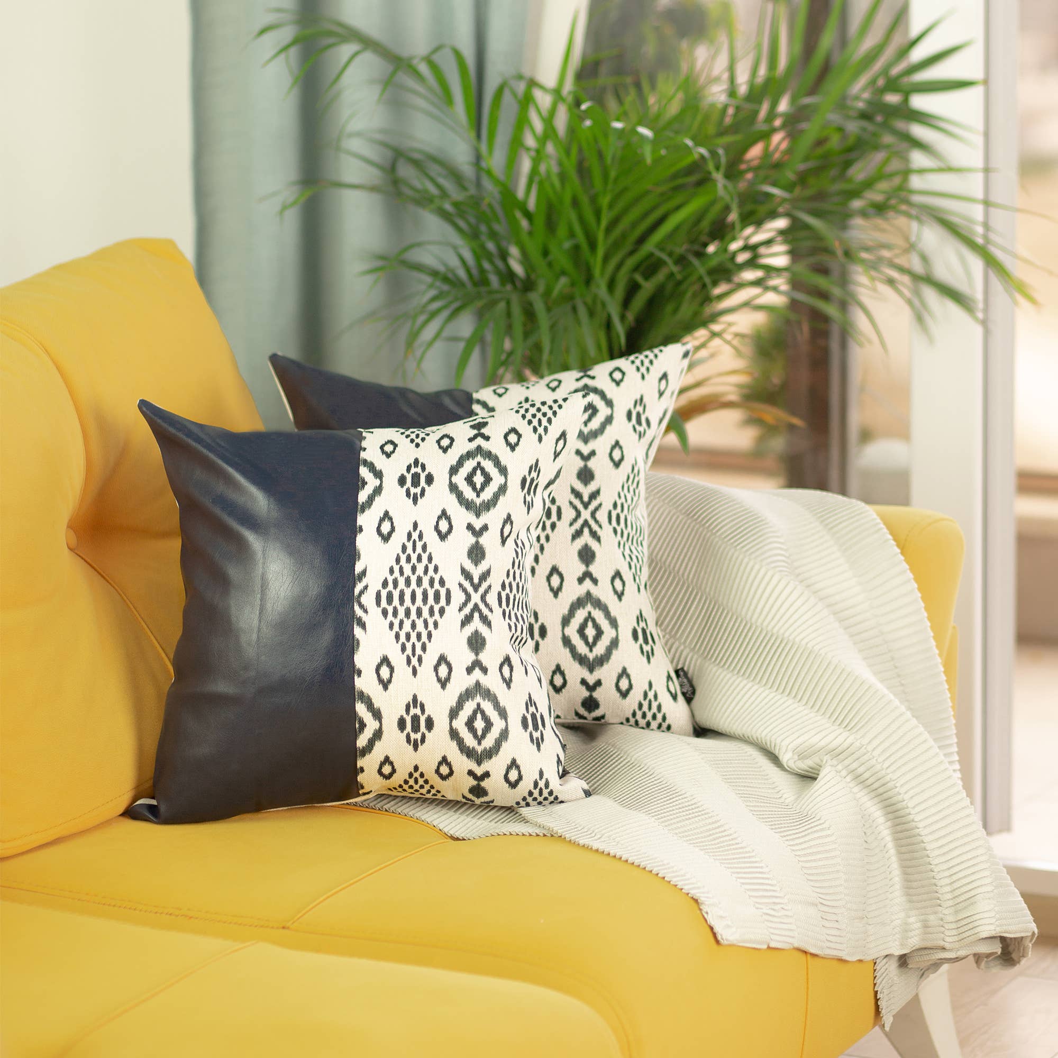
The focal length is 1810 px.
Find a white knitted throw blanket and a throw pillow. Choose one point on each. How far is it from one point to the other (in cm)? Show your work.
White knitted throw blanket: pixel (792, 749), depth ≈ 207.2 cm
Throw pillow: pixel (357, 614), depth ≈ 188.7 cm
Gap across the image ≈ 50.7 cm
Depth gap = 207.2 - 188.7 = 18.5 cm
Total distance = sqrt(gap across the image^2 + depth gap^2) = sqrt(50.7^2 + 18.5^2) = 54.0 cm
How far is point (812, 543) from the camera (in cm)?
232.0
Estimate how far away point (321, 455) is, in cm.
194.9
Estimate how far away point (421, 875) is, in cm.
175.6
